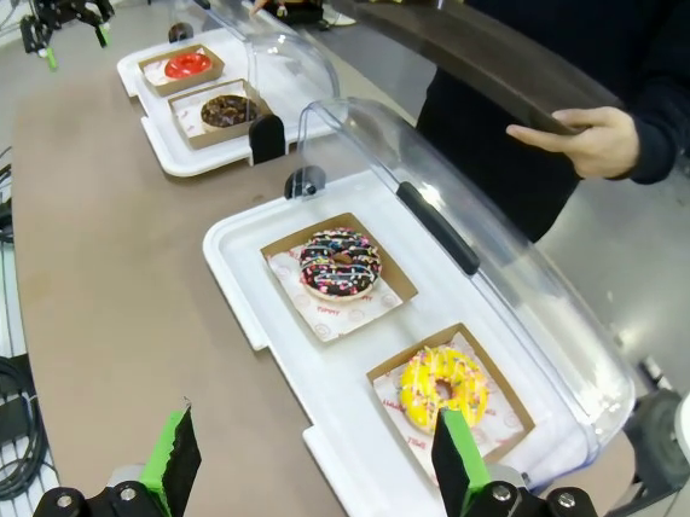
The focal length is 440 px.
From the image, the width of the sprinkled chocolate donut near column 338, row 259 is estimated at 90 mm.
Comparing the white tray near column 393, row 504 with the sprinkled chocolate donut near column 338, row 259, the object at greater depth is the sprinkled chocolate donut.
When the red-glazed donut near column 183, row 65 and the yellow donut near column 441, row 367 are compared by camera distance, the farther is the red-glazed donut.
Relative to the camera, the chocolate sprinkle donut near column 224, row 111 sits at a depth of 657 mm.
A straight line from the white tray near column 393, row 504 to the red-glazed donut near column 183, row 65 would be 789 mm long.
